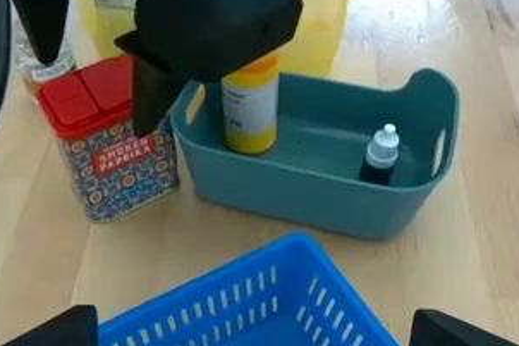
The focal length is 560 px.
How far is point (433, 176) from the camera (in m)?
0.314
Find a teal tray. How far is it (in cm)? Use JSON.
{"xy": [293, 185], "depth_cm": 30.4}
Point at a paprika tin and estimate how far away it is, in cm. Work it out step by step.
Pixel: (121, 166)
Opposite edges: (87, 68), (140, 204)
Size in pixels = √((140 - 87)² + (204 - 68)²) = 146 px
Actual size ≈ 8.8 cm
Distance from the camera = focal length × actual size / size in pixels = 560 × 8.8 / 146 = 33.8 cm
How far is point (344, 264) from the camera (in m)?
0.324
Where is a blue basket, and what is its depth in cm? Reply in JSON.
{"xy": [267, 341], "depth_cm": 29.4}
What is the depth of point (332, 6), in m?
0.405
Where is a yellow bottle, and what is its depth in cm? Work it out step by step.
Pixel: (251, 85)
Opposite edges: (224, 104), (277, 104)
Size in pixels = 277 - 224 = 53 px
Actual size ≈ 3.3 cm
Distance from the camera = focal length × actual size / size in pixels = 560 × 3.3 / 53 = 34.9 cm
